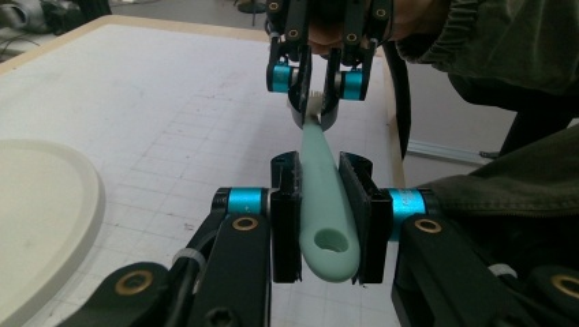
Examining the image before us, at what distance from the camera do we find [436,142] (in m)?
1.340

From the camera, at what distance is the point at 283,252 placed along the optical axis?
0.078 metres

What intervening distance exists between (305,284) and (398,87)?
0.241m

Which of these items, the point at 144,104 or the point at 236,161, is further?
the point at 144,104

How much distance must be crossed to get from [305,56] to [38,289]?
0.212 m

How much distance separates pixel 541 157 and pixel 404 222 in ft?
1.048

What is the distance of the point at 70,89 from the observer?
372 millimetres

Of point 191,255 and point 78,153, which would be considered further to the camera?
point 78,153

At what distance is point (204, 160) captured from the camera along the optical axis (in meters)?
0.287

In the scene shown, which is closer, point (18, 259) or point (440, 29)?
point (18, 259)

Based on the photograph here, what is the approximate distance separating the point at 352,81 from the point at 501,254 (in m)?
0.257

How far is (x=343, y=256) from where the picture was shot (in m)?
0.072

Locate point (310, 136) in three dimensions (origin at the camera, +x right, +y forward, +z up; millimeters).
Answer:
(11, 144, 12)

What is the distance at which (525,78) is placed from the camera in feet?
0.845

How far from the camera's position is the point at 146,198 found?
0.819 ft

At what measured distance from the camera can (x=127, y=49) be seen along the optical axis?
465 mm

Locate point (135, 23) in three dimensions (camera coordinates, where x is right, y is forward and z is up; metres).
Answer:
(-0.300, 0.575, 0.272)

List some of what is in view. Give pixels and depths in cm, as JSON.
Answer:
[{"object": "utensil", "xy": [318, 169], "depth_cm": 10.1}]
